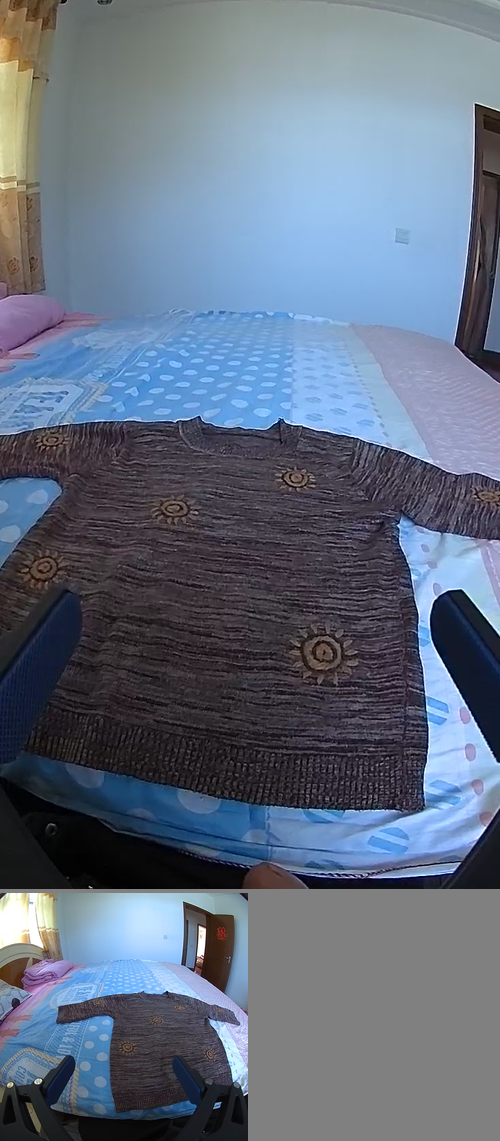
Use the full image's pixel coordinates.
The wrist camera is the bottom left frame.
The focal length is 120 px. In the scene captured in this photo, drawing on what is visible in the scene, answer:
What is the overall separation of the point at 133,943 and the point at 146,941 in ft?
0.896

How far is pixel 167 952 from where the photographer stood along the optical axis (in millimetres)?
2080

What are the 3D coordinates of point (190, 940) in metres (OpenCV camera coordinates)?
(2.139, -2.517, 2.762)

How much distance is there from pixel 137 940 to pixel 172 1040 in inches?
89.67

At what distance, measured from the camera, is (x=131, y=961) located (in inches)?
48.22

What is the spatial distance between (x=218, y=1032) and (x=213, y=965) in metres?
2.396

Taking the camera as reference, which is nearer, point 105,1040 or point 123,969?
point 105,1040

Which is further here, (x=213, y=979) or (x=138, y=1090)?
(x=213, y=979)

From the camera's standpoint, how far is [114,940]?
1.930 meters

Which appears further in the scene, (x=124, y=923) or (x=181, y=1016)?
(x=124, y=923)

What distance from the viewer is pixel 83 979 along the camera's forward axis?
74.3 cm

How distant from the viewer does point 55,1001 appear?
0.525 m

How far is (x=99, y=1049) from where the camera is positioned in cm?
29.6

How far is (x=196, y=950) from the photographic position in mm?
2945

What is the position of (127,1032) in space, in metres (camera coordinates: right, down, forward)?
(0.009, 0.045, 0.341)

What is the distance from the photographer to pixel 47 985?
0.717m

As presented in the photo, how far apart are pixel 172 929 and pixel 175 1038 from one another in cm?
256.3
